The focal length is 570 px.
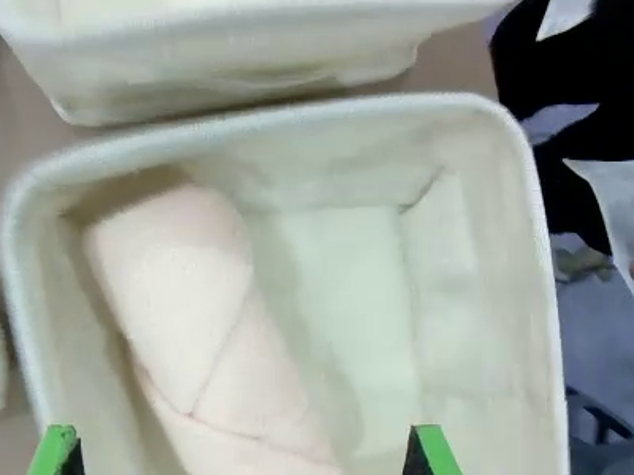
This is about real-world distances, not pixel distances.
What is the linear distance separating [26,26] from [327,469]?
0.796 ft

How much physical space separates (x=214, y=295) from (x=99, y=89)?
0.362ft

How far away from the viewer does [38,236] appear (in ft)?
0.72

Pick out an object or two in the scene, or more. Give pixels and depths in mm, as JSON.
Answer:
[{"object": "pale pink towel", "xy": [222, 399], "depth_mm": 250}]

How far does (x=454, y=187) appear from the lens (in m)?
0.31

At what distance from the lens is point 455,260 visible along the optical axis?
31.8 cm

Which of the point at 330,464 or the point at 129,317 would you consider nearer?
the point at 129,317

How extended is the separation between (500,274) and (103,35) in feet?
0.71

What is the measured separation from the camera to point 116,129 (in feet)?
1.02

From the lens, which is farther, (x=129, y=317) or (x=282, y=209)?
(x=282, y=209)

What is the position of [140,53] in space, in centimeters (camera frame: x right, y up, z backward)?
(-6.6, 7.2, -20.5)

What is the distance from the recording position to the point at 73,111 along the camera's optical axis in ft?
0.96

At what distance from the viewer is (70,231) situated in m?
0.26

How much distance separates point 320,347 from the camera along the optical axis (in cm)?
33.5

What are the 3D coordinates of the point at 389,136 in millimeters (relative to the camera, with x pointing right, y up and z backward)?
(34, 47, -265)

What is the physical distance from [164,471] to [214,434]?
0.275ft

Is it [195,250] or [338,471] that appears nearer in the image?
[195,250]

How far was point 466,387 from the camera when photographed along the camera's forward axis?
31.9 centimetres
